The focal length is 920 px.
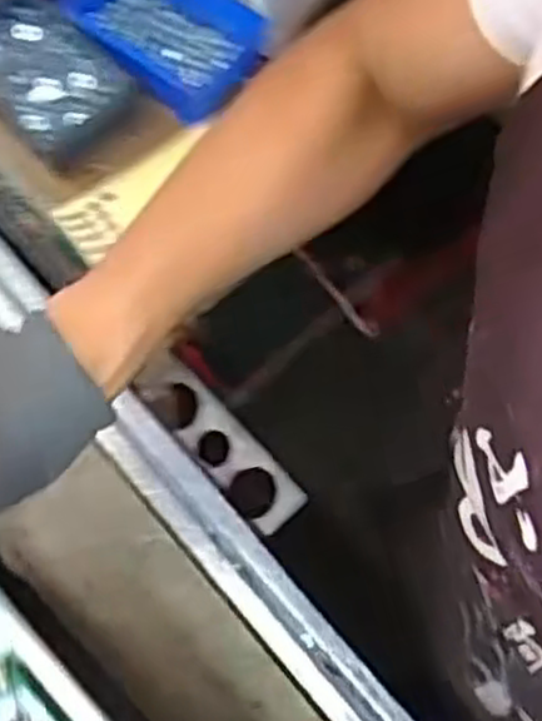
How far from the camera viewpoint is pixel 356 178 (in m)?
0.43

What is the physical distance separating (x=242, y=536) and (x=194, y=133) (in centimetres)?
31.4

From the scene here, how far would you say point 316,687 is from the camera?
24.91 inches

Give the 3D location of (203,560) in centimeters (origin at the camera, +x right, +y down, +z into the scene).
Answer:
(-4.8, 13.6, 64.8)

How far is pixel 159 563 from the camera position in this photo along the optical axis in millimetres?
636

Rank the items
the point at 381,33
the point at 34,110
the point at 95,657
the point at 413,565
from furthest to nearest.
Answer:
the point at 413,565
the point at 34,110
the point at 95,657
the point at 381,33

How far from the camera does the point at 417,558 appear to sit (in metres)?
1.18

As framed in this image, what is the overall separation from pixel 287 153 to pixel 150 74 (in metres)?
0.36

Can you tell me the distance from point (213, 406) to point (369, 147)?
351mm

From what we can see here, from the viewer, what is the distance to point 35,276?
701 millimetres

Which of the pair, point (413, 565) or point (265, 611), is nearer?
point (265, 611)

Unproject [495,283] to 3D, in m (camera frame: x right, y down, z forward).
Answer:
(0.072, -0.025, 0.301)

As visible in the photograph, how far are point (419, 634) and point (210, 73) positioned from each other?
72.8 cm

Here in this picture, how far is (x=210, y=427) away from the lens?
28.81 inches

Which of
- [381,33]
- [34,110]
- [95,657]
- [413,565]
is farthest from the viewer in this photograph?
[413,565]

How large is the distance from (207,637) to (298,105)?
0.37 m

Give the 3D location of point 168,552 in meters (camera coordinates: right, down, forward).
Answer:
(-0.071, 0.130, 0.639)

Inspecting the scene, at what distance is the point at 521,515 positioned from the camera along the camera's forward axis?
0.30 metres

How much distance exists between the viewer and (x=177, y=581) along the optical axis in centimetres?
63.6

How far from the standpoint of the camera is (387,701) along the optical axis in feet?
2.08

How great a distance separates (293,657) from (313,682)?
0.065 ft

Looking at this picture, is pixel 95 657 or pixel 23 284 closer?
pixel 95 657

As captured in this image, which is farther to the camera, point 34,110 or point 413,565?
point 413,565
